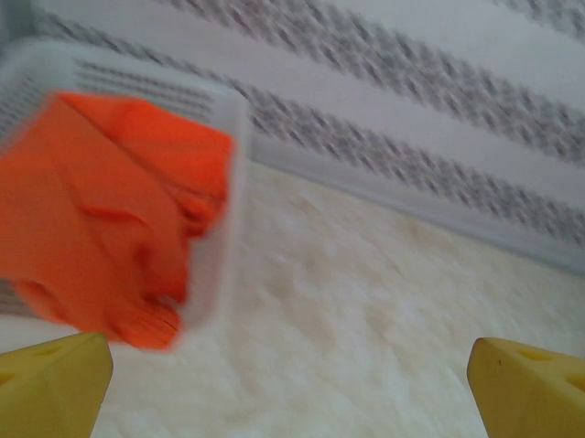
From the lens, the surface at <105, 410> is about 30.5 centimeters away.
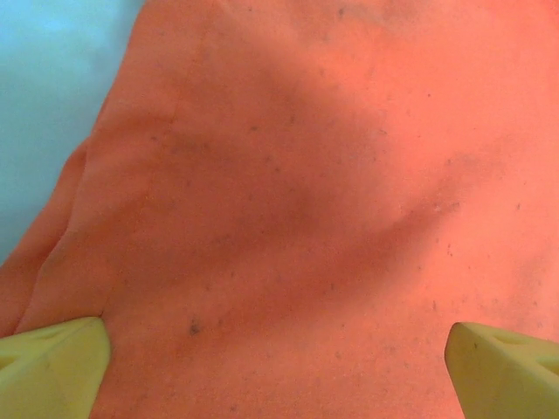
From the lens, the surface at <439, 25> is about 13.5 centimeters away.
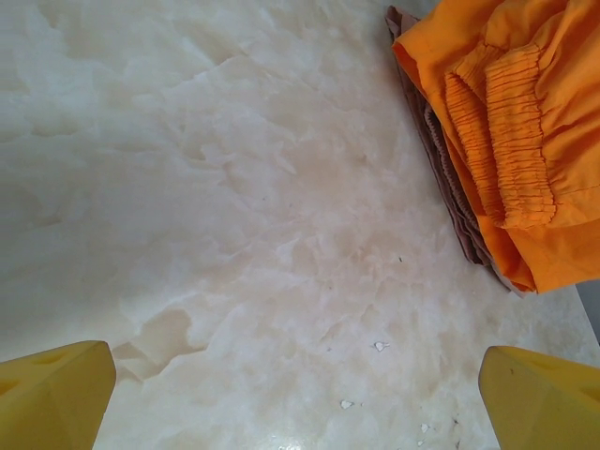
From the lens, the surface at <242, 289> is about 21.7 centimeters away.
